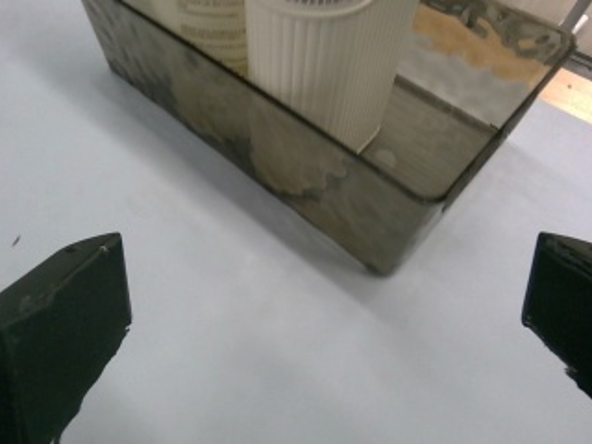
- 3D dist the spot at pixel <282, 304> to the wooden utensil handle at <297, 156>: no wooden utensil handle visible
- the spot at pixel <493, 352> z distance from camera: 20.4cm
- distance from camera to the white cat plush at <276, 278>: not in this picture
